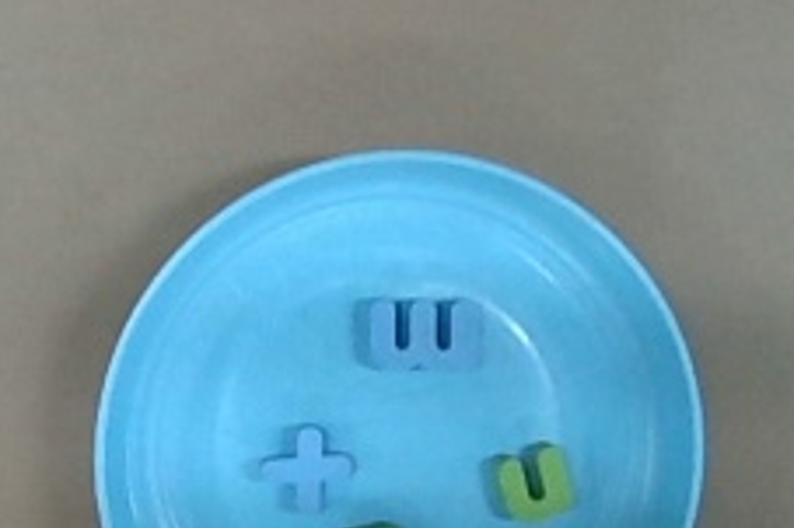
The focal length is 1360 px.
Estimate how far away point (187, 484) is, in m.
0.456
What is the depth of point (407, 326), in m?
0.458
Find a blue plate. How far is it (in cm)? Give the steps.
Position in the image: (400, 428)
Edge pixels: (96, 452), (701, 452)
Span in the image = 701 - 96 = 605 px
Actual span: about 19.9 cm
Depth = focal length * actual span / span in the image = 1360 * 19.9 / 605 = 44.7 cm
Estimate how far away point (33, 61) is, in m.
0.451
